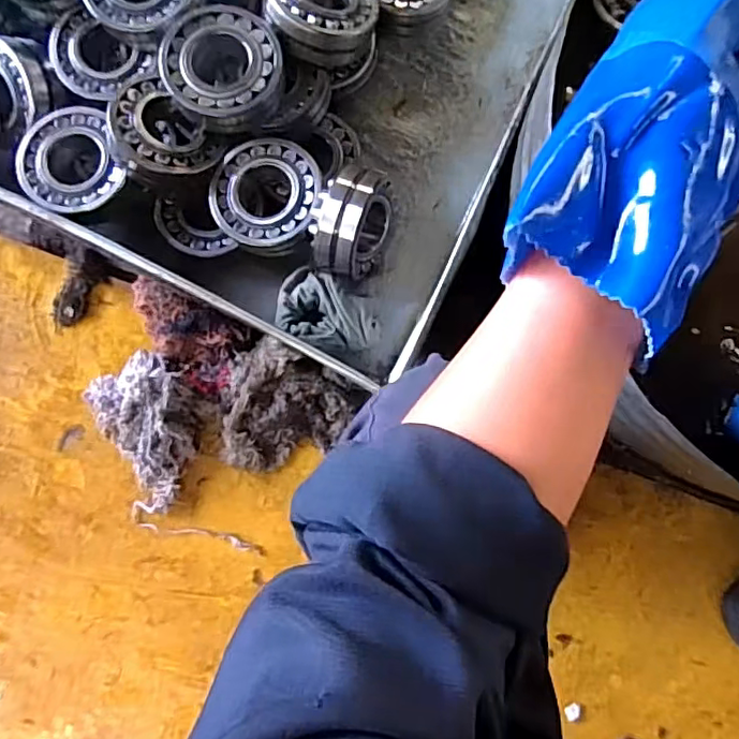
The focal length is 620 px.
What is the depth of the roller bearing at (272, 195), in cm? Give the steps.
Endpoints: (207, 195), (319, 195)
True size ≈ 11.5 cm
Size in the image = 319 − 207 = 112 px
Depth = focal length × true size / size in the image = 620 × 11.5 / 112 = 63.7 cm
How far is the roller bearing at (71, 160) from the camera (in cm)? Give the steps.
Endpoints: (14, 171), (128, 171)
True size ≈ 11.4 cm
Size in the image = 128 − 14 = 114 px
Depth = focal length × true size / size in the image = 620 × 11.4 / 114 = 62.0 cm
